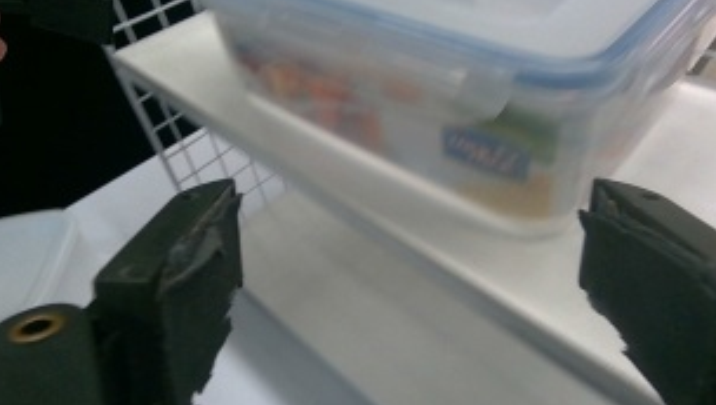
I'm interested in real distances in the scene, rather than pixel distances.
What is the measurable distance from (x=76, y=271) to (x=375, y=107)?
36.0cm

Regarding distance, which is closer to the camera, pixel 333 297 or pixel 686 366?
pixel 686 366

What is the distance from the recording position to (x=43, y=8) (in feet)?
0.794

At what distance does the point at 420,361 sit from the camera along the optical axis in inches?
13.52

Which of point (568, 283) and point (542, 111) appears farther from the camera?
point (568, 283)

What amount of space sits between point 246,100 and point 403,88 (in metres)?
0.117

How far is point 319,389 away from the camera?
35.7 centimetres

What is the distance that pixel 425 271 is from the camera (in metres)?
0.180

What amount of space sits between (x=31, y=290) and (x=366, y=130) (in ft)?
1.045

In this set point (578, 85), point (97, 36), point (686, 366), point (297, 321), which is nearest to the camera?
point (686, 366)

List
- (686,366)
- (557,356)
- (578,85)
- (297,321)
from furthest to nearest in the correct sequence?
(297,321)
(557,356)
(578,85)
(686,366)

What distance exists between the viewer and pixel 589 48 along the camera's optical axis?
12.2cm

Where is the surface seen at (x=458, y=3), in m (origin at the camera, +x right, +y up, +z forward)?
(0.033, 0.065, 0.163)

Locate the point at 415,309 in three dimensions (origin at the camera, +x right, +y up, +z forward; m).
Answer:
(0.042, -0.077, 0.373)

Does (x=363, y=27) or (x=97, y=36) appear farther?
(x=97, y=36)

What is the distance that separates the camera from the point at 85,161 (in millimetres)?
1024

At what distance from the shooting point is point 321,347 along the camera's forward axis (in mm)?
364

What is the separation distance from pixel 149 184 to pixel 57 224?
0.130 m

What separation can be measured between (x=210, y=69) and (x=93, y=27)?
0.063 m

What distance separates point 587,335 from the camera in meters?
0.141

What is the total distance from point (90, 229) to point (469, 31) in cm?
48.1

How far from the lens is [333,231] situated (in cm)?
44.1

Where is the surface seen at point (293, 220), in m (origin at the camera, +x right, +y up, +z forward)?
(-0.057, -0.015, 0.459)
